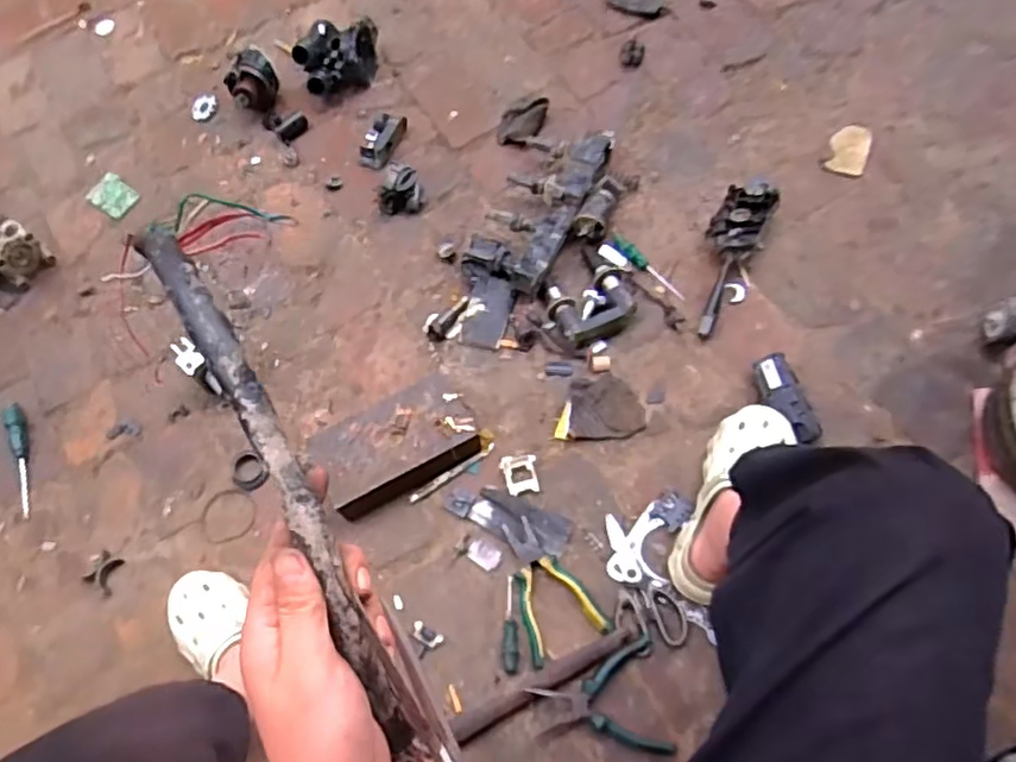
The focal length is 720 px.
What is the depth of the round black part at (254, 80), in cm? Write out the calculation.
Edge pixels: (251, 47), (251, 110)
True span across the view ~ 11.5 cm
Apparent span = 110 - 47 = 63 px
Depth = focal length * true span / apparent span = 720 * 11.5 / 63 = 131.4 cm
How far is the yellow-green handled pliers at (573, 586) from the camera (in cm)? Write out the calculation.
Edge pixels: (522, 517), (536, 669)
True span across the view ~ 20.1 cm
Apparent span = sqrt((536 - 522)**2 + (669 - 517)**2) = 153 px
Depth = focal length * true span / apparent span = 720 * 20.1 / 153 = 94.6 cm
